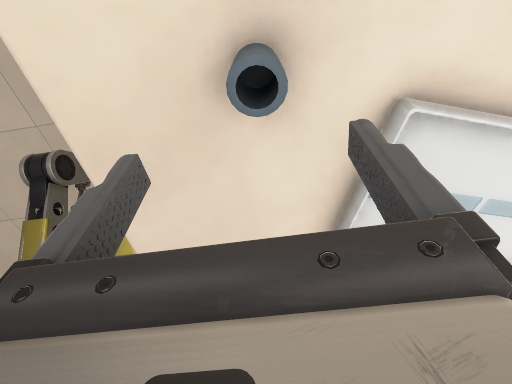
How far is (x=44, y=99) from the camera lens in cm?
29.8

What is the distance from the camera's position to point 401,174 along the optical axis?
0.099 m

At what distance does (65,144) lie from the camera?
3.906 ft

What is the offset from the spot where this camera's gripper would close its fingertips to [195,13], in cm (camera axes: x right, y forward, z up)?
(-4.8, 10.2, 14.0)

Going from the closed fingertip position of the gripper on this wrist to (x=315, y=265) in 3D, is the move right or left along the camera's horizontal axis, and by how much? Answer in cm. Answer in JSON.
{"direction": "right", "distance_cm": 1.9}

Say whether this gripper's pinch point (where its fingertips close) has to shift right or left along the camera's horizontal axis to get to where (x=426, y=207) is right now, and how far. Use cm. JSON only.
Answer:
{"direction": "right", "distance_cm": 5.8}

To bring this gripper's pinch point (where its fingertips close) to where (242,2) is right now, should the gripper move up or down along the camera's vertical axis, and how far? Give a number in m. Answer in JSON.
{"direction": "up", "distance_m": 0.147}

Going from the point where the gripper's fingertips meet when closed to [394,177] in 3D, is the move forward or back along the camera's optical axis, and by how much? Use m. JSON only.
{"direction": "back", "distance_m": 0.052}

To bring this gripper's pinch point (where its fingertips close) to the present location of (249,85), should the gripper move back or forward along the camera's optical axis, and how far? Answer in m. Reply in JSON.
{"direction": "forward", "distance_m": 0.137}

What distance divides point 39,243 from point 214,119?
2.092 feet

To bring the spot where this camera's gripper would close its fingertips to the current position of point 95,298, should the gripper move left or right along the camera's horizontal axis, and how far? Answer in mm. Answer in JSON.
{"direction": "left", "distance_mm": 28}

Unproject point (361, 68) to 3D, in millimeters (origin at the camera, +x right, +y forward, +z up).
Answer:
(106, 282, 124)

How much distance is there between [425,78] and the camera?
289 mm

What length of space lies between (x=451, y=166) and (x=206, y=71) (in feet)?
1.029

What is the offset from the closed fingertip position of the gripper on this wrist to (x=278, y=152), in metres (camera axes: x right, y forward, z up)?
(0.034, 0.188, 0.027)

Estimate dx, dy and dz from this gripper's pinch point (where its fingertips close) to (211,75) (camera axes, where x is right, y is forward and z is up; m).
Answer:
(-0.038, 0.134, 0.098)

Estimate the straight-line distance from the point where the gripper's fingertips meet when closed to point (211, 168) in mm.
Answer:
207

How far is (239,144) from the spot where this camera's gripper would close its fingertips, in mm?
185

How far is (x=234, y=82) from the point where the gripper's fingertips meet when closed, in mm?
105

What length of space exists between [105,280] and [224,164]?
28.9 cm
